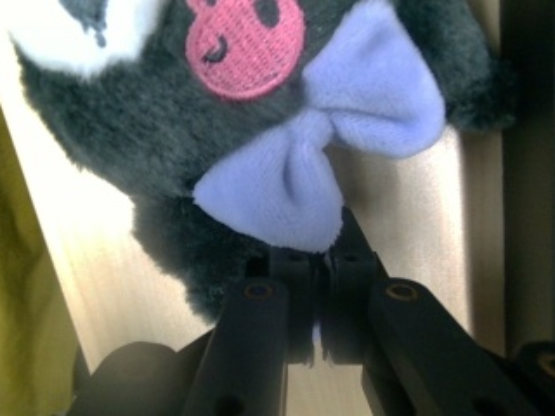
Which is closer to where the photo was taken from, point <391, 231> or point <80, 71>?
Point <80, 71> is closest.

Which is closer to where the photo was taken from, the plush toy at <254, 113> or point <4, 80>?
The plush toy at <254, 113> is closest.

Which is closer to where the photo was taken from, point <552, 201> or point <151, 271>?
Point <552, 201> is closest.

